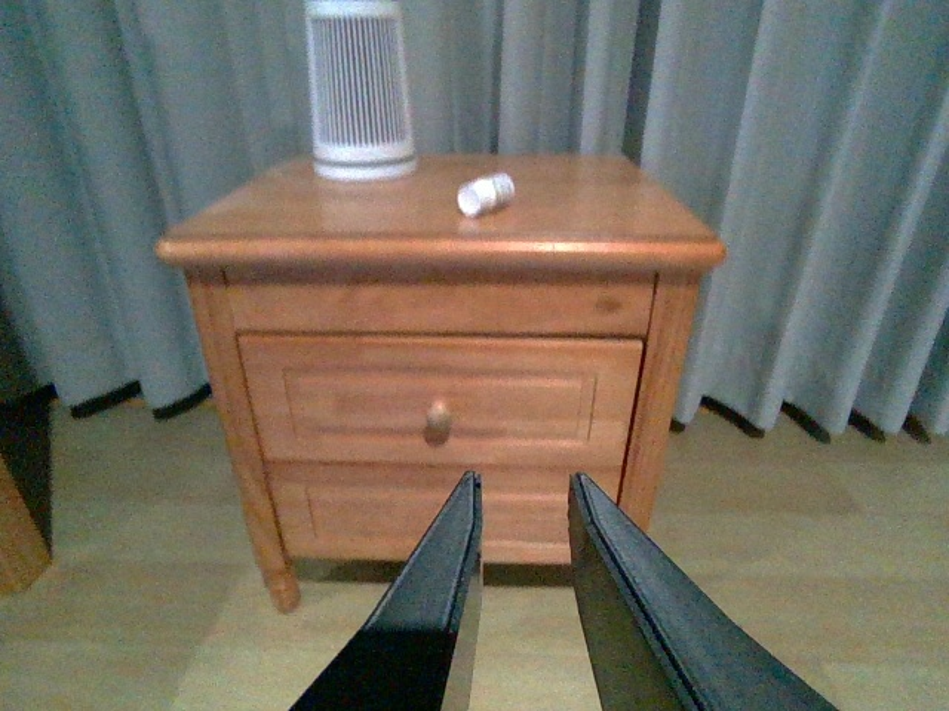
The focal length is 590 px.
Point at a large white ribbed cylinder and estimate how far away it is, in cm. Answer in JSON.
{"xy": [359, 91], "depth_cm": 65.6}
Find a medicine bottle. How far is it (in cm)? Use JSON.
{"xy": [487, 194], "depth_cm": 54.3}
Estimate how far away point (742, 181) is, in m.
0.860
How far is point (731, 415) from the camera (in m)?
1.144
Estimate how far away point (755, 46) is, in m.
0.757
